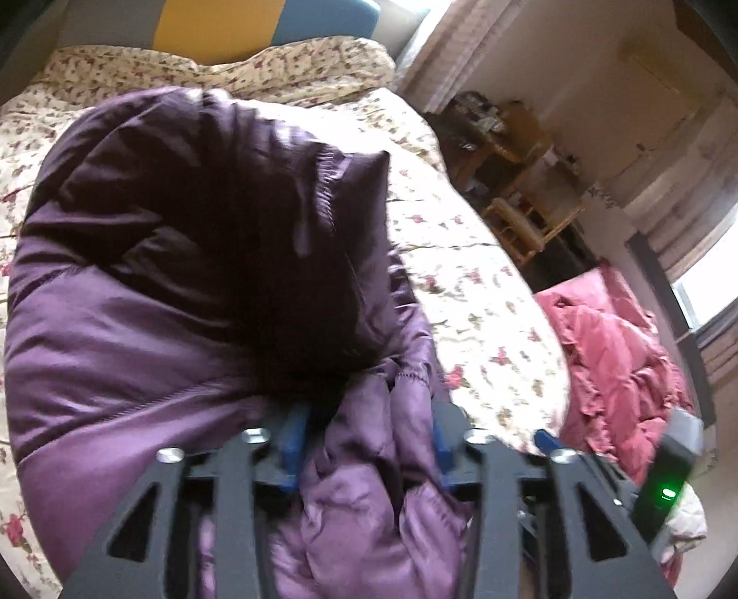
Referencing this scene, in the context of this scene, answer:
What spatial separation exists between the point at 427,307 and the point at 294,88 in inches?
34.89

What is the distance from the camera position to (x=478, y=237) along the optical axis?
0.461 metres

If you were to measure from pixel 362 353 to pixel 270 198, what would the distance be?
7.1 centimetres

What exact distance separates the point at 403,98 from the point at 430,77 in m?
0.171

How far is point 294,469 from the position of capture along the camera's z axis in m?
0.064

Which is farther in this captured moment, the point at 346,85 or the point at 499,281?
the point at 346,85

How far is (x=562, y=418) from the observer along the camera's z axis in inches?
12.66

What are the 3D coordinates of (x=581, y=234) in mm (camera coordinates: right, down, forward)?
(1745, -554, 1914)

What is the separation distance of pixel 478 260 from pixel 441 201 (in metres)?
0.125

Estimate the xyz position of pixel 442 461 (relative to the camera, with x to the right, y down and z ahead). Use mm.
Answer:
(20, 45, 70)

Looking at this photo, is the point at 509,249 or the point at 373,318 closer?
the point at 373,318

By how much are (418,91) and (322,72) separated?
557 millimetres

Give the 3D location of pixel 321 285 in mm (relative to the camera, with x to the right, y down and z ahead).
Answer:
(-17, -5, 106)

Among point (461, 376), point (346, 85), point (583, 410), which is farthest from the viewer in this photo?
point (346, 85)

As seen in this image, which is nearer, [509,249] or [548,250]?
[509,249]

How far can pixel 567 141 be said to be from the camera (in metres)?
1.890

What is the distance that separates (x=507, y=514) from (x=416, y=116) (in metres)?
0.976

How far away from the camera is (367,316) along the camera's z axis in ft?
0.369

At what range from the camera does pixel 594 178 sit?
1791 millimetres

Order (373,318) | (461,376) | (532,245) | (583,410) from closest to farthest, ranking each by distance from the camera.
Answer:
(373,318) → (461,376) → (583,410) → (532,245)

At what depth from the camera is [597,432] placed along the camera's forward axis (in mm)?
503

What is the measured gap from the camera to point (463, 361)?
283 millimetres

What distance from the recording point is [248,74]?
62.9cm
